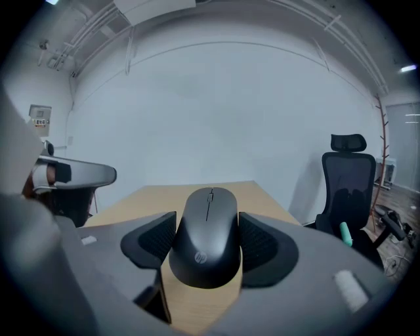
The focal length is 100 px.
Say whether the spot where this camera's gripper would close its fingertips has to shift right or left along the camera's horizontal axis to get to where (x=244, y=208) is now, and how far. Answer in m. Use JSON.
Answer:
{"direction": "right", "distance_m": 0.170}

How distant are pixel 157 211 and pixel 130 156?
2.187 feet

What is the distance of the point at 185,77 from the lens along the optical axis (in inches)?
25.25

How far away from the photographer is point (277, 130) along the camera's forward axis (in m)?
0.665

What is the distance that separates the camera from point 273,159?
0.706 m

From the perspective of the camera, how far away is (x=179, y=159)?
76.3cm

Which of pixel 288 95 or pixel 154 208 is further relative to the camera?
pixel 288 95

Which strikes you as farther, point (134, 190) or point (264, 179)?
point (134, 190)

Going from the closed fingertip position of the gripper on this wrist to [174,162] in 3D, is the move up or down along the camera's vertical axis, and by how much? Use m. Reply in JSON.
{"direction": "up", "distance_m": 0.083}

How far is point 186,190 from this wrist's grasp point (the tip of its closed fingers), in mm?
608

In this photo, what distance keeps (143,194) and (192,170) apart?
0.416 meters

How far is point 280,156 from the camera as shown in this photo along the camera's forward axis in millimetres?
697

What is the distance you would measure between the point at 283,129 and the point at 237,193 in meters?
0.629

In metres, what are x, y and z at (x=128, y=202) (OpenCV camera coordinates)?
(-0.517, 0.238, 0.514)

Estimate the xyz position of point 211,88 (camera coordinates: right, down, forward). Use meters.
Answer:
(0.016, -0.598, 0.649)

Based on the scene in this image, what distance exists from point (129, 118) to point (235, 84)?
3.172ft

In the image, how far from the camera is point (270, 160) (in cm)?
70.9

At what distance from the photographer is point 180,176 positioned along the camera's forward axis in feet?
2.580

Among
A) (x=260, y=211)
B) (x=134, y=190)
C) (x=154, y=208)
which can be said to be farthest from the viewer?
(x=134, y=190)

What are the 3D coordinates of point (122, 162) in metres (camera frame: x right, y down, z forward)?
(-0.875, -0.044, 0.810)

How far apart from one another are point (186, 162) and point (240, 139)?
444 millimetres

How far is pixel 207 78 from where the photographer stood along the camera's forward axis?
63.6 cm

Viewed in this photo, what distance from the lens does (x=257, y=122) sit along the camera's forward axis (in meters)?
0.671

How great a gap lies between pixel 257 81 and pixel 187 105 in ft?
1.954

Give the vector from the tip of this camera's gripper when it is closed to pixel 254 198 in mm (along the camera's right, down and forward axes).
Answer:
(252, 122, 389)

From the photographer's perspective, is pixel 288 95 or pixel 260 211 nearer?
pixel 260 211

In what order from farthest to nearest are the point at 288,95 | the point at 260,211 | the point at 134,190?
the point at 134,190
the point at 288,95
the point at 260,211
